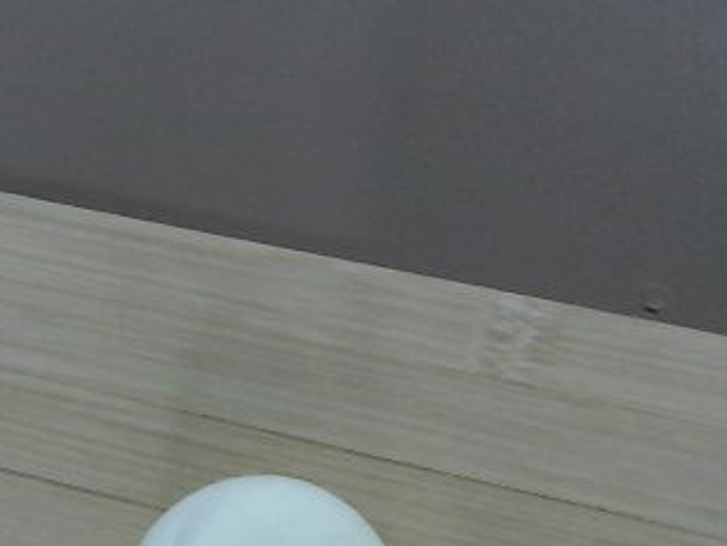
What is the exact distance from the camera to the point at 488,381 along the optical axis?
9.09 inches

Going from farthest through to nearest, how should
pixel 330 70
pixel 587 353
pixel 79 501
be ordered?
pixel 330 70 > pixel 79 501 > pixel 587 353

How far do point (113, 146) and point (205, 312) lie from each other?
0.188 ft

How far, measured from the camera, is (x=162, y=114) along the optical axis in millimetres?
276

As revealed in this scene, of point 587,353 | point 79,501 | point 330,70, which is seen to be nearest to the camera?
point 587,353

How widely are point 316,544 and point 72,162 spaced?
0.126 m

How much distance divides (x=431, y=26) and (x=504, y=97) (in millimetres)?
26

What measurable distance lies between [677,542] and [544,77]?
0.113 meters

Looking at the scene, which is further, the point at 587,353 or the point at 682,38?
the point at 682,38

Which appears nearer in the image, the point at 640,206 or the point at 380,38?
the point at 640,206

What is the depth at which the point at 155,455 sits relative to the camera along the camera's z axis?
0.245 meters

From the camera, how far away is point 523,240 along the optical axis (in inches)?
9.86

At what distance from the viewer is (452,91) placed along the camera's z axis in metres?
0.260

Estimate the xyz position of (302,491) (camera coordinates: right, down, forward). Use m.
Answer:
(-0.012, 0.045, 0.217)

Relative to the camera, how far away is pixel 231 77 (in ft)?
0.897

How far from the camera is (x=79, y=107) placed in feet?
0.924

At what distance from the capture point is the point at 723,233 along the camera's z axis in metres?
0.240

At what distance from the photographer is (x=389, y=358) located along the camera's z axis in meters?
0.237

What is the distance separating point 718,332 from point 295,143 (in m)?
0.112

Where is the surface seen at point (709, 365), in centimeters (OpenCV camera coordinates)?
(7.4, 2.0, 22.1)

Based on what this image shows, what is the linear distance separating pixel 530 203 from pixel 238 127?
0.076m

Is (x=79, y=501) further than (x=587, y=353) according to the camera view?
Yes

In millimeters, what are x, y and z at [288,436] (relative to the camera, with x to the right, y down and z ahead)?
(-17, 37, 239)
